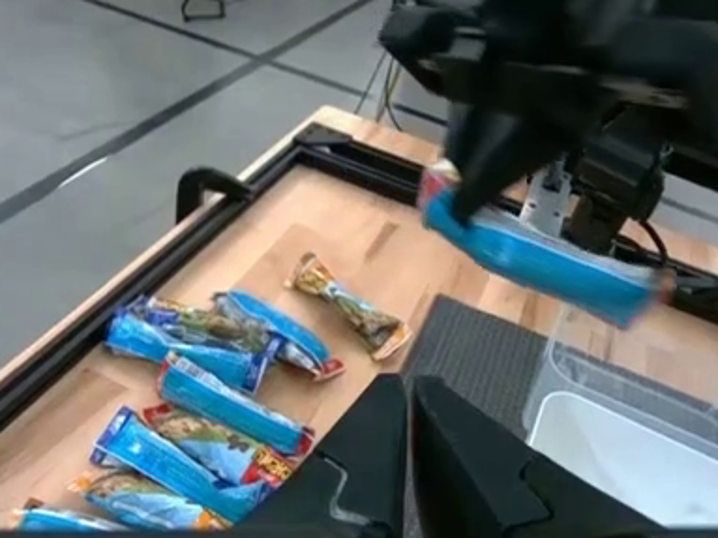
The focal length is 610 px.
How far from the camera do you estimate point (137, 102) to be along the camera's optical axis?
2.475m

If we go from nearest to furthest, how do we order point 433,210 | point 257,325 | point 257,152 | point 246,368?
1. point 433,210
2. point 246,368
3. point 257,325
4. point 257,152

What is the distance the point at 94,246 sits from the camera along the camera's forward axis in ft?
5.883

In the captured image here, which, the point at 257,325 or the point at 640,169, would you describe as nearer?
the point at 257,325

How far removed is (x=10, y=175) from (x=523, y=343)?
194.0 cm

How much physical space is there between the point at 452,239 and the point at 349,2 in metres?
3.997

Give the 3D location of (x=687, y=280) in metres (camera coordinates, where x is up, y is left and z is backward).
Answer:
(-0.013, -0.371, -0.688)

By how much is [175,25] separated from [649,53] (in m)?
3.301

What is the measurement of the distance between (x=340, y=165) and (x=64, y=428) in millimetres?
448

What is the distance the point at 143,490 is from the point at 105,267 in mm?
1491

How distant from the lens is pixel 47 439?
1.356 ft

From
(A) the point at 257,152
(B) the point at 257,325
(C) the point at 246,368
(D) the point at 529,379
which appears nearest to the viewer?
(C) the point at 246,368

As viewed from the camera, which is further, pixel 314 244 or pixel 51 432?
pixel 314 244

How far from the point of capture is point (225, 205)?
0.647 m

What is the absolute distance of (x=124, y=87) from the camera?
8.365 ft

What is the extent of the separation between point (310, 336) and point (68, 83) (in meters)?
2.425

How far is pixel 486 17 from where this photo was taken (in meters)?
0.304

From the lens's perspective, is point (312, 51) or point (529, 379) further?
point (312, 51)

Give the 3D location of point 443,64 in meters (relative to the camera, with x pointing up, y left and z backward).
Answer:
(0.103, -0.043, -0.313)

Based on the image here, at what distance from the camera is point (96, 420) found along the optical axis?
1.416ft

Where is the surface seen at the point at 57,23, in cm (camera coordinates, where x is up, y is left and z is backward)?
(116.7, 143.7, -289.9)

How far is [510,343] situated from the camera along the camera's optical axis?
0.585 meters

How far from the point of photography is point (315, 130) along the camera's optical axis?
80.8 cm
